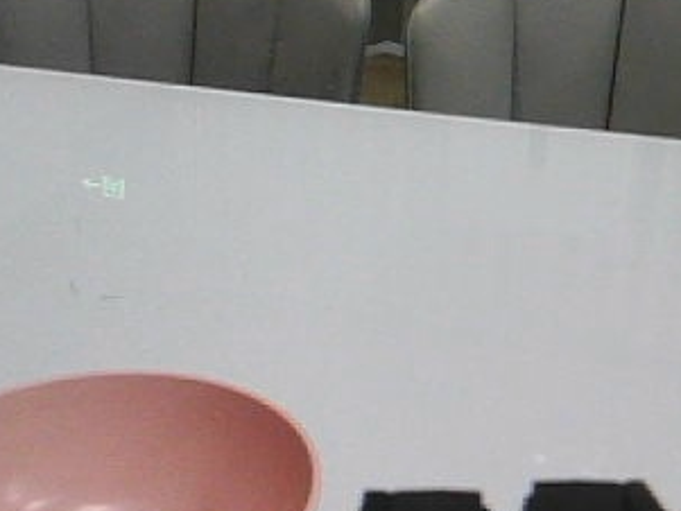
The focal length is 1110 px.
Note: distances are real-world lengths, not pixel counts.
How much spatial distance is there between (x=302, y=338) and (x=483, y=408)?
4.15 inches

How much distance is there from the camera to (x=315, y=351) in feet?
1.799

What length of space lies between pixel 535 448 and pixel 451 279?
0.173 meters

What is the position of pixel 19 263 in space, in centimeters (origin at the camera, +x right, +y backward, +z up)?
(-17.2, -63.2, -0.4)

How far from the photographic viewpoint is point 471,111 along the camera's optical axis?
1279 mm

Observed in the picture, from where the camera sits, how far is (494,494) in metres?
0.442

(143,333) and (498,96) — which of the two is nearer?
(143,333)

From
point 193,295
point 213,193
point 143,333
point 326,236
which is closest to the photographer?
point 143,333

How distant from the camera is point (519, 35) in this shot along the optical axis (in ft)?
4.262

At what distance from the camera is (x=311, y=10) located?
1.330 m

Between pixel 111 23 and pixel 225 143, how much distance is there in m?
0.666

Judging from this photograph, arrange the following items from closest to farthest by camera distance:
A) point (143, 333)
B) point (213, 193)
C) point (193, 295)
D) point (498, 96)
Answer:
point (143, 333), point (193, 295), point (213, 193), point (498, 96)

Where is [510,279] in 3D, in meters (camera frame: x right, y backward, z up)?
(0.097, -0.631, -0.014)

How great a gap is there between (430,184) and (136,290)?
0.803 ft

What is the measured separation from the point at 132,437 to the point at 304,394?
125 millimetres

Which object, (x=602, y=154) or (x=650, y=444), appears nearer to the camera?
(x=650, y=444)

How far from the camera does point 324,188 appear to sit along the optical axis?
754mm

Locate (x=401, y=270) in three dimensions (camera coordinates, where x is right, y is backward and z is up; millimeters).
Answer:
(35, -640, -8)

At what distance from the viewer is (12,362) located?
0.534 metres

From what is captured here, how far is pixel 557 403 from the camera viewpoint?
19.98 inches

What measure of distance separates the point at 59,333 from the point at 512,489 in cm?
24.0

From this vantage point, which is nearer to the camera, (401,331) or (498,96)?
(401,331)

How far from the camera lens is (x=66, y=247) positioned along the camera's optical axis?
0.653 metres
